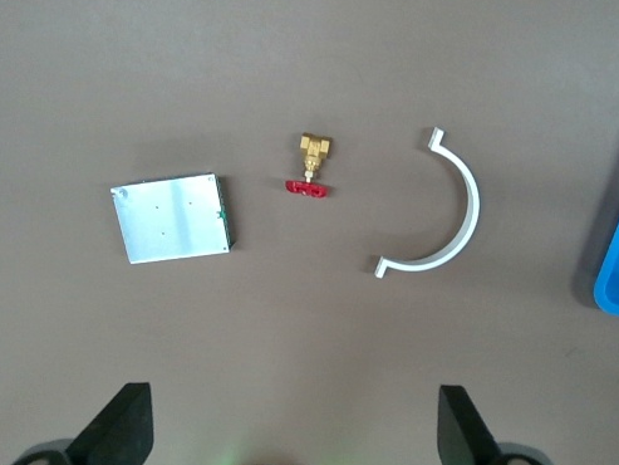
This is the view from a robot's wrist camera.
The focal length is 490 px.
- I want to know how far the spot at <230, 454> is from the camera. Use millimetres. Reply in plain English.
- The spot at <230, 454> has a depth from the camera of 738 millimetres.
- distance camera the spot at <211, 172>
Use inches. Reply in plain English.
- The distance from the camera to the spot at <211, 172> is 24.3 inches.
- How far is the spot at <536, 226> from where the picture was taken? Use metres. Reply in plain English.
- The spot at <536, 226> is at a depth of 0.614 metres.
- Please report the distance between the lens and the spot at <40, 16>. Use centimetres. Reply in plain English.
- The camera is separated from the spot at <40, 16> by 57.7 centimetres.
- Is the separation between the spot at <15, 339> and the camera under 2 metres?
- Yes
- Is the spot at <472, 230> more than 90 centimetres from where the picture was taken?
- No
